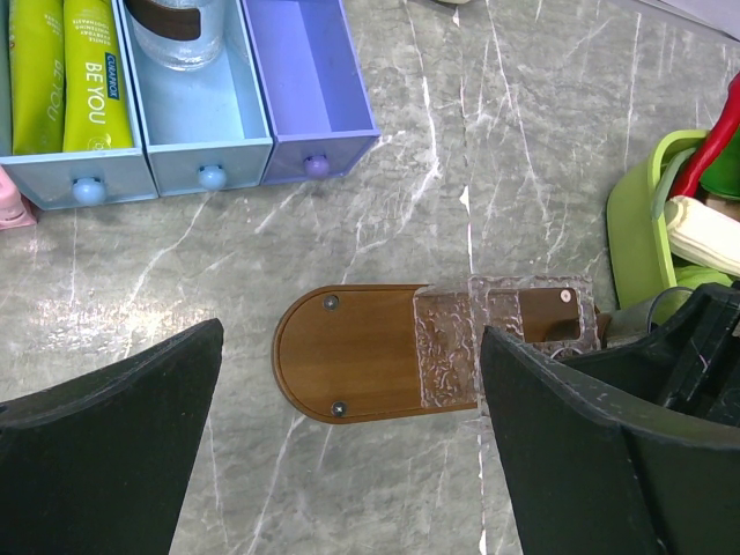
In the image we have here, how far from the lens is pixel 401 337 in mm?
349

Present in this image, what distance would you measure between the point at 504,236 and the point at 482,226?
25mm

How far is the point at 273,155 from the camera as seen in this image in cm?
30.2

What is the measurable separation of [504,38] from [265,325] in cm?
39.4

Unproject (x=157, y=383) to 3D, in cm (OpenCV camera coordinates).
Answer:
(-4.9, 2.4, 10.5)

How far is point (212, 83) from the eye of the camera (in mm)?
353

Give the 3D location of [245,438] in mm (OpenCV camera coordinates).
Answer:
(-88, 113, 321)

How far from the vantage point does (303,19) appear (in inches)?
15.46

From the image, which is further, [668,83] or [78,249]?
[668,83]

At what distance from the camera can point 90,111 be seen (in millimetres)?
299

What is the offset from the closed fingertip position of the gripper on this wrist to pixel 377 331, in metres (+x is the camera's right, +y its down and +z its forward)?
(0.013, 0.021, 0.194)

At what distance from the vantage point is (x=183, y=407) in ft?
0.392

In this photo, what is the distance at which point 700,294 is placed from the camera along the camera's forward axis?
18.8 cm

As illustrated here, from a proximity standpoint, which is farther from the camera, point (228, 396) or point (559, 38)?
point (559, 38)

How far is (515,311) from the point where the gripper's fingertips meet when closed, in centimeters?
17.9

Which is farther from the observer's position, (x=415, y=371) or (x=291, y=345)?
(x=415, y=371)

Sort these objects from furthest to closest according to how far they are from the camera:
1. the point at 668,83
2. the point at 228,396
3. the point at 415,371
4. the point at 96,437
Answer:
the point at 668,83
the point at 415,371
the point at 228,396
the point at 96,437

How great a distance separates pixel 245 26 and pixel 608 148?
41.0 centimetres

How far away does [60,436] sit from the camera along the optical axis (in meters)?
0.072

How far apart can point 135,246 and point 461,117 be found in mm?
314

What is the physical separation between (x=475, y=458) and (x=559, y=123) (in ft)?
1.172

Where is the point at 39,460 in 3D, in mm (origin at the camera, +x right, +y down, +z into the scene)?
(-50, 27, 68)

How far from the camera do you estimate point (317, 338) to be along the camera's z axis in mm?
325

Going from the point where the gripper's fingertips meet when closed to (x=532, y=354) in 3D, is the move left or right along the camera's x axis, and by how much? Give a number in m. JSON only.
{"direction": "right", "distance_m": 0.047}

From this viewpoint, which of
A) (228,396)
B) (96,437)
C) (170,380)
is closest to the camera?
(96,437)

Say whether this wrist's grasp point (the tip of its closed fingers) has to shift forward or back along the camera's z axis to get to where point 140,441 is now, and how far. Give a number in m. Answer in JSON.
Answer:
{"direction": "back", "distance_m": 0.052}

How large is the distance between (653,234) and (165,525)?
1.437ft
